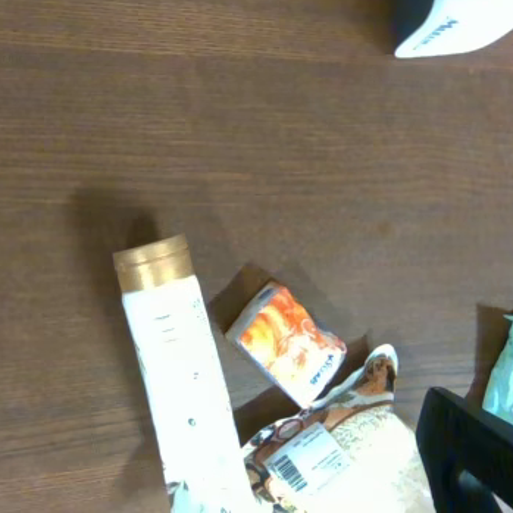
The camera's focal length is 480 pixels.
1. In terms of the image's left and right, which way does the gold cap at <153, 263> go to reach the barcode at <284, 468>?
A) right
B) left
A
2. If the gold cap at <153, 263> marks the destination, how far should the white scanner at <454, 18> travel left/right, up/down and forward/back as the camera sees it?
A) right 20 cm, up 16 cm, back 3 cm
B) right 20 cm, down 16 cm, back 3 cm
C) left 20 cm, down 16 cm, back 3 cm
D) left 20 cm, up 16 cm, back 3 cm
C
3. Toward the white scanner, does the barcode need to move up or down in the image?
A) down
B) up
B
